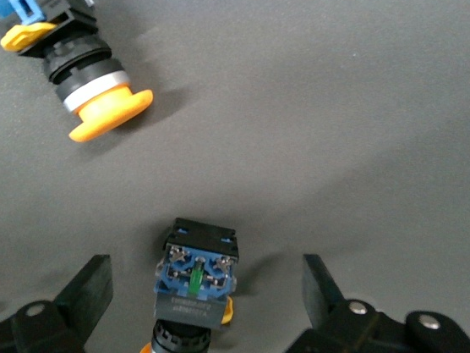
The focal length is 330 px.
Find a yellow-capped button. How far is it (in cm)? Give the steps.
Location: (117, 105)
Edges: (75, 128), (146, 90)
Size in pixels = sqrt((146 - 75)^2 + (128 - 90)^2) = 81 px
Physical size ≈ 3.2 cm
Depth = focal length * physical size / size in pixels = 330 * 3.2 / 81 = 13.0 cm
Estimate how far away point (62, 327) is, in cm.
9.0
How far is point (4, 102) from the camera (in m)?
0.157
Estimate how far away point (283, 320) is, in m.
0.182
